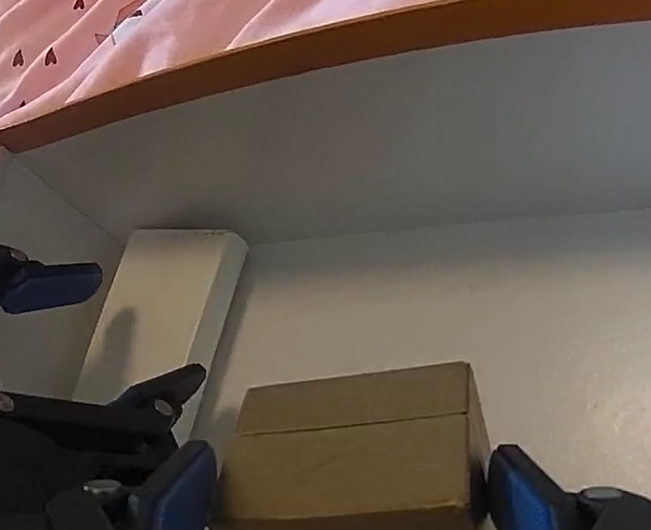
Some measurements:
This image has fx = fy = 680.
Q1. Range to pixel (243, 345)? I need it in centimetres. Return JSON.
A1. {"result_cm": 30.0}

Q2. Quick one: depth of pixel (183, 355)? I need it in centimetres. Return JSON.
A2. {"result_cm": 28.5}

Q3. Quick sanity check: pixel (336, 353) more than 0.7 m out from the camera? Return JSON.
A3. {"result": false}

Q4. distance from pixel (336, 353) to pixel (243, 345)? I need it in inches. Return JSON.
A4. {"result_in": 1.8}

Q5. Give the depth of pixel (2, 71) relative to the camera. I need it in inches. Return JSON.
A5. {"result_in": 20.1}

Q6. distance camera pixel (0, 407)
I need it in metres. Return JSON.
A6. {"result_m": 0.174}

